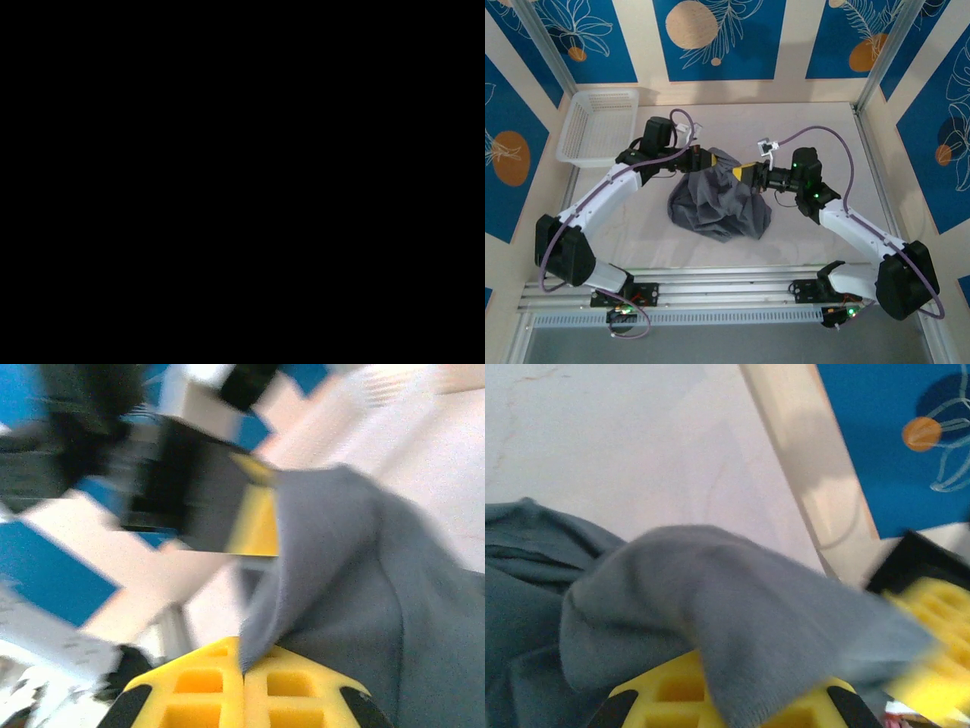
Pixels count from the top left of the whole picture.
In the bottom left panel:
The segment joining the surface at (44, 533) and the surface at (220, 610) has a length of 410 millimetres.
The segment joining the surface at (284, 419) and the surface at (462, 403) has a length of 353 millimetres.
The segment joining the surface at (124, 390) and the surface at (78, 539) has a length of 551 millimetres.
The camera is separated from the surface at (78, 539) by 656 millimetres.
Depth-wise, the surface at (284, 419) exceeds the surface at (220, 610) by 110 millimetres.
Along the depth axis, the surface at (465, 417) lies beyond the surface at (124, 390) by 303 millimetres.
Between the surface at (44, 533) and the surface at (462, 403), the nearer to the camera turns out to be the surface at (462, 403).
